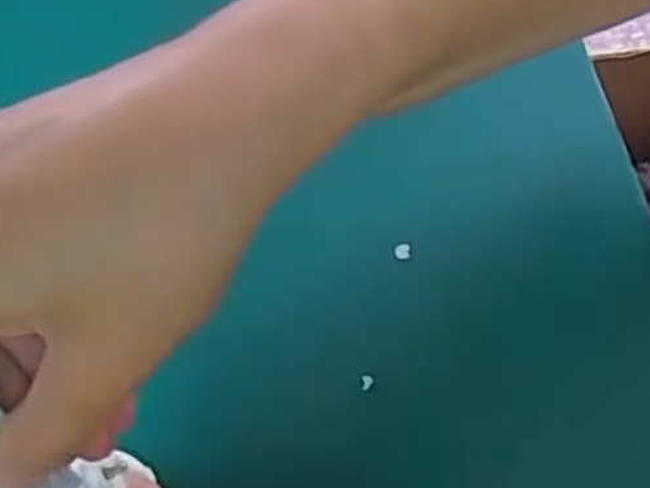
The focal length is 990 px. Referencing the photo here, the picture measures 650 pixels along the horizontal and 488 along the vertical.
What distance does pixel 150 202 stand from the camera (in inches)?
7.78

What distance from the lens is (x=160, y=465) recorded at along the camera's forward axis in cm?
28.2

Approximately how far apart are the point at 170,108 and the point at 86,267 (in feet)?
0.114

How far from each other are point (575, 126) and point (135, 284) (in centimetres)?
18.6

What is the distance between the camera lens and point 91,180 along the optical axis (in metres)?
0.196

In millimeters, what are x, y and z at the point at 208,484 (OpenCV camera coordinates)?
(-31, 66, 281)

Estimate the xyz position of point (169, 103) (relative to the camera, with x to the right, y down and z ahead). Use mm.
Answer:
(-31, -28, 201)

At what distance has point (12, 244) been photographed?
0.635ft

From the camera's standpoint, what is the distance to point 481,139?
33.2cm

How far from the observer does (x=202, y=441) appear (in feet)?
0.942

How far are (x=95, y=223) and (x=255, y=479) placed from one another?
115mm

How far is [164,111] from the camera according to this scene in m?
0.201

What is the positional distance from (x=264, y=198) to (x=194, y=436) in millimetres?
109

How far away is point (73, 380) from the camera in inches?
8.26

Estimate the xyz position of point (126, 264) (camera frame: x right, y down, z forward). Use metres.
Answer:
(-0.038, 0.004, 0.199)

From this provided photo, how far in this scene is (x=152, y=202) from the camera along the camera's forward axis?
19.8cm
